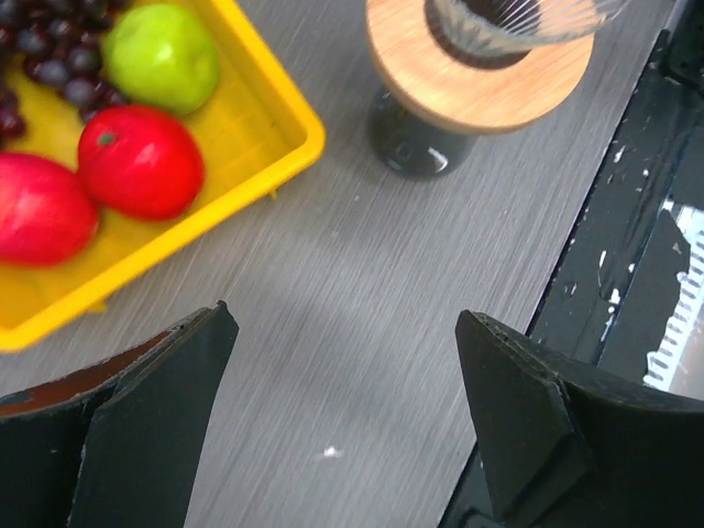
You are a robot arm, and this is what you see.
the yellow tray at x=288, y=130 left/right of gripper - left
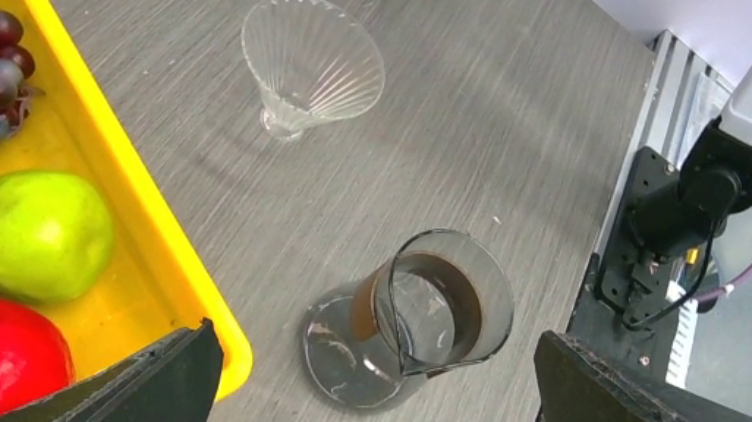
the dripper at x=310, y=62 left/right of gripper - left
